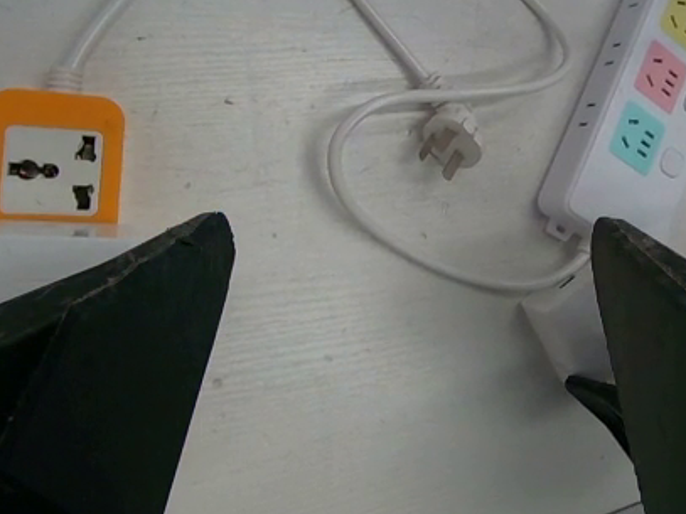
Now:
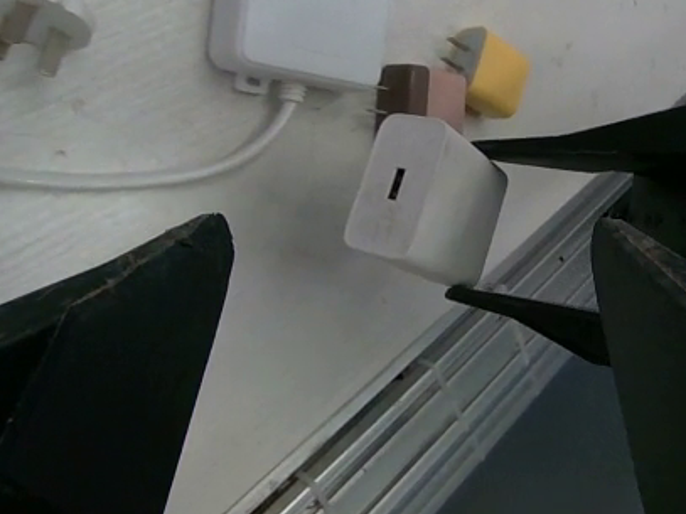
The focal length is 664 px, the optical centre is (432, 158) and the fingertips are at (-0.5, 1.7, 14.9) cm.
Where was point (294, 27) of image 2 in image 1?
[607, 197]
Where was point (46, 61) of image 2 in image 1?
[447, 170]
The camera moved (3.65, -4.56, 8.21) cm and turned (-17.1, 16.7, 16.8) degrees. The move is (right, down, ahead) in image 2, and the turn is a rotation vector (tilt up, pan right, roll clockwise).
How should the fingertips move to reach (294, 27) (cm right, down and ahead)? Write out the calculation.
Same point in image 1: (607, 197)
Lens distortion: small
Corrected for the turn = (607, 197) rotated by (17.1, -16.7, -16.8) degrees = (388, -26)
Disparity in x = 388 - 294 = 94 px
Pixels from centre = 388 - 432 = -44 px
Depth = (focal length * move right - pixels from centre * move ahead) / disparity = (664 * 3.65 - (-44) * 8.21) / 94 = (2423.6 - (-361.24)) / 94 = 2784.84 / 94 = 29.6 cm
Right of the camera = (x - centre x) * depth / focal length = (294 - 432) * 29.6 / 664 = -6.2 cm
Down from the camera = (y - centre y) * depth / focal length = (27 - 158) * 29.6 / 664 = -5.8 cm
Offset = (right, down, depth) - fingertips = (-6.2, -5.8, 29.6) - (-0.5, 1.7, 14.9) = (-5.7, -7.5, 14.7) cm
Would closing now pinch that exact spot? no
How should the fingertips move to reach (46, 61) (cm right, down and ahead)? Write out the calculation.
Same point in image 1: (447, 170)
Lens distortion: small
Corrected for the turn = (447, 170) rotated by (17.1, -16.7, -16.8) degrees = (219, -10)
Disparity in x = 219 - 46 = 173 px
Pixels from centre = 219 - 432 = -213 px
Depth = (focal length * move right - pixels from centre * move ahead) / disparity = (664 * 3.65 - (-213) * 8.21) / 173 = (2423.6 - (-1748.73)) / 173 = 4172.33 / 173 = 24.1 cm
Right of the camera ≈ -14.2 cm
Down from the camera ≈ -3.5 cm
Offset = (right, down, depth) - fingertips = (-14.2, -3.5, 24.1) - (-0.5, 1.7, 14.9) = (-13.7, -5.2, 9.2) cm
Would closing now pinch that exact spot? no
